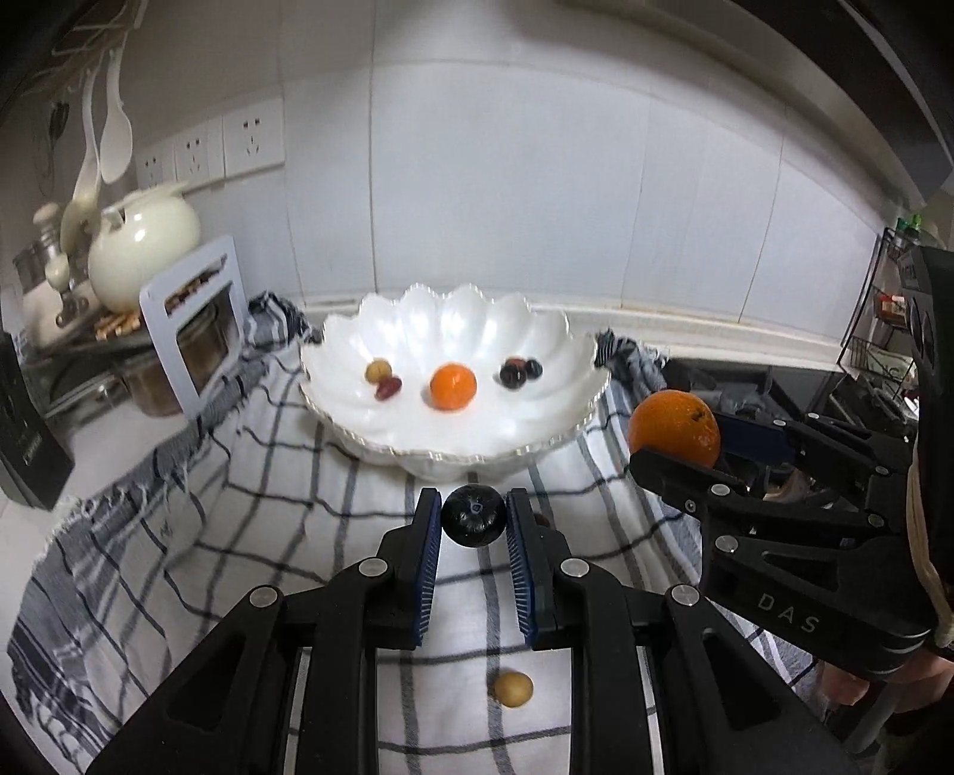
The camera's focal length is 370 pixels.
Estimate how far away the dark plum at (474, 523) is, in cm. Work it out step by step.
Physical size: about 2.1 cm
Opposite edges: (474, 483), (474, 547)
Size in the image = 547 - 483 = 64 px
Distance = focal length * physical size / size in the image = 370 * 2.1 / 64 = 12.1 cm
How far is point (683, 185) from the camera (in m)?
0.363
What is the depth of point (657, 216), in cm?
39.6
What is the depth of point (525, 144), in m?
0.339
